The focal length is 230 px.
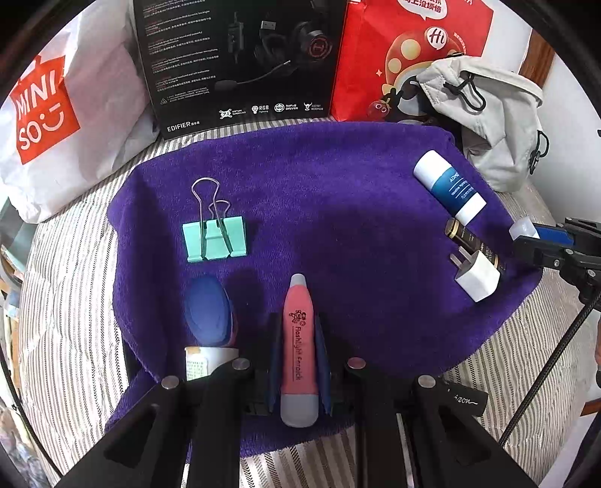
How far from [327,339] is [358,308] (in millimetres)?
54

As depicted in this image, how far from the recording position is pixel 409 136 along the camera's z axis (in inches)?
8.08

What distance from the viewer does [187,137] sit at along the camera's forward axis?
8.84 inches

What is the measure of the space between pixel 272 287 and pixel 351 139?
15.7cm

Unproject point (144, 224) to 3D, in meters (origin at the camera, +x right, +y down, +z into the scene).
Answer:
(-0.108, -0.025, 0.136)

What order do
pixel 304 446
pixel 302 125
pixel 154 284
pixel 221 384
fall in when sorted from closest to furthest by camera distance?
pixel 221 384 < pixel 304 446 < pixel 154 284 < pixel 302 125

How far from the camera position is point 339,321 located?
13.7 centimetres

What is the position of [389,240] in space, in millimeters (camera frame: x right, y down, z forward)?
(71, -15, 167)

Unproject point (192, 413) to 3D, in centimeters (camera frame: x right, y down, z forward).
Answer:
(-3.7, 5.5, 6.3)

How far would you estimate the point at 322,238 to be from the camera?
163 millimetres

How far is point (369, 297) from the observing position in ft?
0.475

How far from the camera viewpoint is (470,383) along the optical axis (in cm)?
12.0

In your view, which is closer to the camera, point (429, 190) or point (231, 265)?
point (231, 265)

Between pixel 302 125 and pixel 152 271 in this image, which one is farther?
pixel 302 125

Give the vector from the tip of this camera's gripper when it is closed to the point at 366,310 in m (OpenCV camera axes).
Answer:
(0.045, -0.002, 0.010)

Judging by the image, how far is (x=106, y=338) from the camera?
12.1 cm

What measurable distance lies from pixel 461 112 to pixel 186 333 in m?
0.328

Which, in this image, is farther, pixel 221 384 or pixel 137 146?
pixel 137 146

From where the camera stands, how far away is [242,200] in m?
0.174

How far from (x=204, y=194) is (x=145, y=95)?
15.6cm

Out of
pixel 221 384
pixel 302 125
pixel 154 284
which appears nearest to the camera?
pixel 221 384

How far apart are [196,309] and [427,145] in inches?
10.89

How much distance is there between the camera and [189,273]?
14.4cm

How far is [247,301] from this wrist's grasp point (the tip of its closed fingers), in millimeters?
32

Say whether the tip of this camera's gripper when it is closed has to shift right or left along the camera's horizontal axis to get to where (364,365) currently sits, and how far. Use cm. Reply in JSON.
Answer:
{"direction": "right", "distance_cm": 2.5}

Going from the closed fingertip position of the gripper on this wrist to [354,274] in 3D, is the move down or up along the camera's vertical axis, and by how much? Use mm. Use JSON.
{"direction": "up", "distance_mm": 25}
